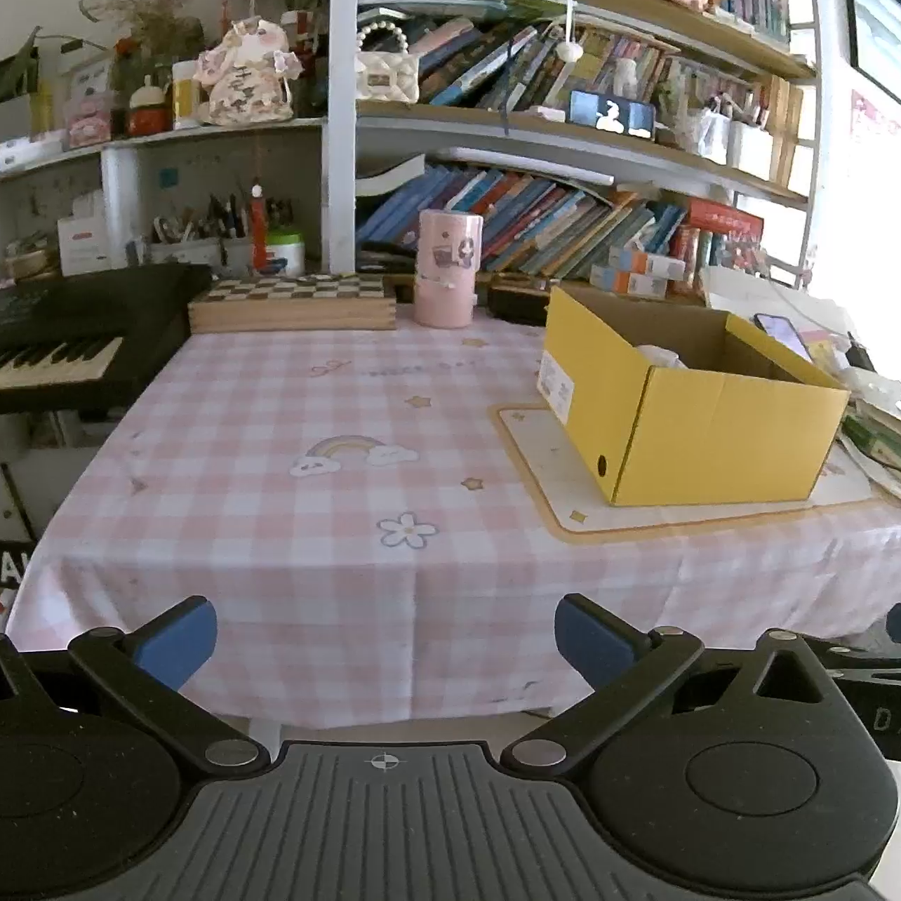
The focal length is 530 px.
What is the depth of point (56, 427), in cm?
98.8
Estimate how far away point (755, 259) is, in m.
0.830
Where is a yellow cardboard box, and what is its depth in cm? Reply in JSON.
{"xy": [742, 424], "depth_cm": 34.3}
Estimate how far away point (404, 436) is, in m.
0.467
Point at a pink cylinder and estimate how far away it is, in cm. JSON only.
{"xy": [449, 250], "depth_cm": 66.2}
